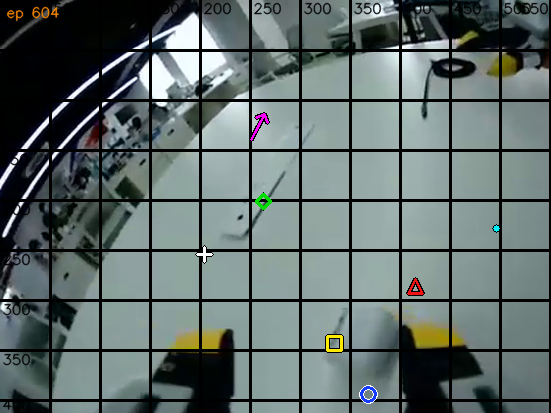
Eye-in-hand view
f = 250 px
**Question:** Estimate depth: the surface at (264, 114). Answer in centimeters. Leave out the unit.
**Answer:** 67.8

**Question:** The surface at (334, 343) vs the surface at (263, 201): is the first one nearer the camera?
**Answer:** Yep.

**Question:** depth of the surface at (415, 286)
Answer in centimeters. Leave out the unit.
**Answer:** 17.0

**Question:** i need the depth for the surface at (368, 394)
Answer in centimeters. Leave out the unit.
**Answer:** 13.2

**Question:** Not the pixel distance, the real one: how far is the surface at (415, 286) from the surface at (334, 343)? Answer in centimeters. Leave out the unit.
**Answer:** 8.3

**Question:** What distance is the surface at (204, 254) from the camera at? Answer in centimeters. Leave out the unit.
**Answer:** 36.0

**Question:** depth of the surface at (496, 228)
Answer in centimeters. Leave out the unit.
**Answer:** 15.2

